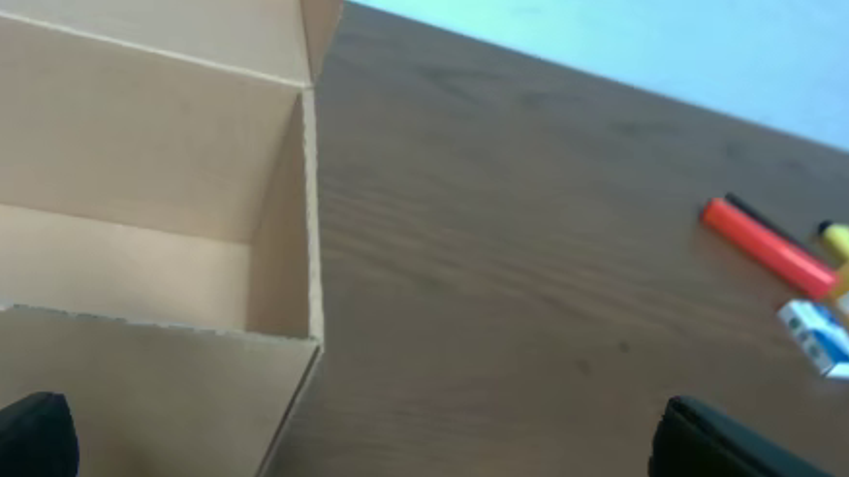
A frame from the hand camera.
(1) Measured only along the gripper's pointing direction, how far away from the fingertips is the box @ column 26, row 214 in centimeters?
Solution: 19
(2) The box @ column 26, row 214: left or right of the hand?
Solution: left
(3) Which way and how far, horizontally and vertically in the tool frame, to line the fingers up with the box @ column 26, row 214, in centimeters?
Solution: 16 to the left, 6 down
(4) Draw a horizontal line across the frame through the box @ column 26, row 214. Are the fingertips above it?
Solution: no
